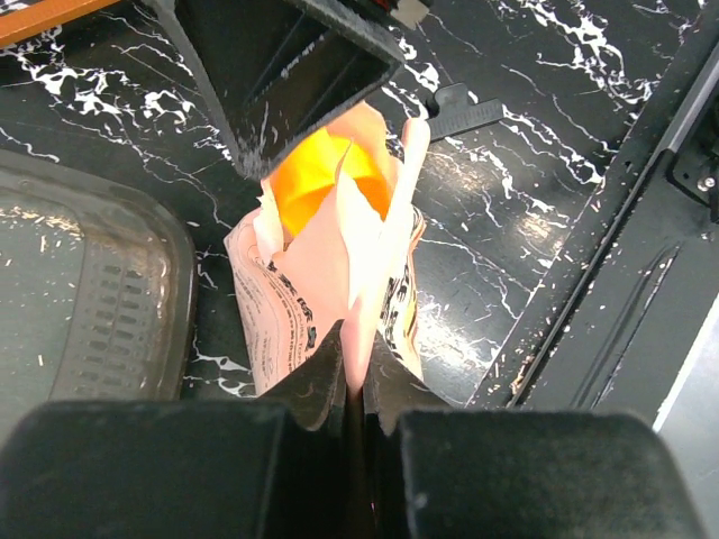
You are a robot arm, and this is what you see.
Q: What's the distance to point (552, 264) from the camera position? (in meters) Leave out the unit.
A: 0.42
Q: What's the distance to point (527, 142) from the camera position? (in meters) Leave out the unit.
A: 0.43
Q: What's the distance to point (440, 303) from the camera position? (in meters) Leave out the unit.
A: 0.40
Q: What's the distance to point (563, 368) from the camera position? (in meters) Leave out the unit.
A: 0.41
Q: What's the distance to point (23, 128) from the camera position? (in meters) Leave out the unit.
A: 0.37
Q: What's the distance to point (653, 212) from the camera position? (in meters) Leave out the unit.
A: 0.44
